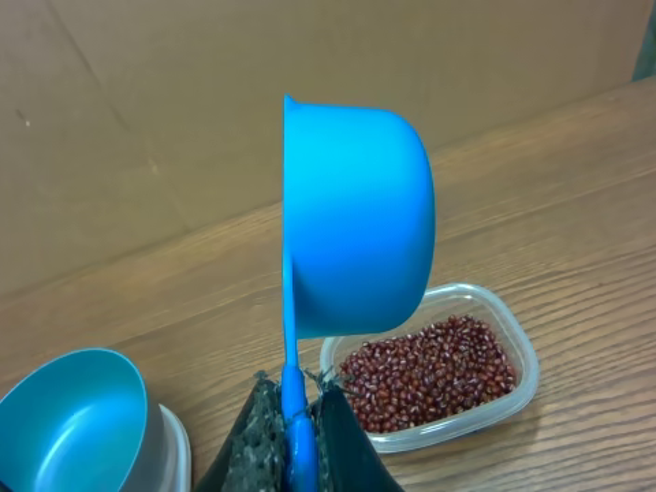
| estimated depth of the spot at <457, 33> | 536 millimetres |
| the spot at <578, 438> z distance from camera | 355 millimetres |
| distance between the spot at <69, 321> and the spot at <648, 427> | 636 millimetres |
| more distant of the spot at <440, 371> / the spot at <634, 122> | the spot at <634, 122> |
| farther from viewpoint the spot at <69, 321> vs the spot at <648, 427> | the spot at <69, 321> |
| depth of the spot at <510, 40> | 557 millimetres |
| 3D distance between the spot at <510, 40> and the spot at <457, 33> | 75 millimetres |
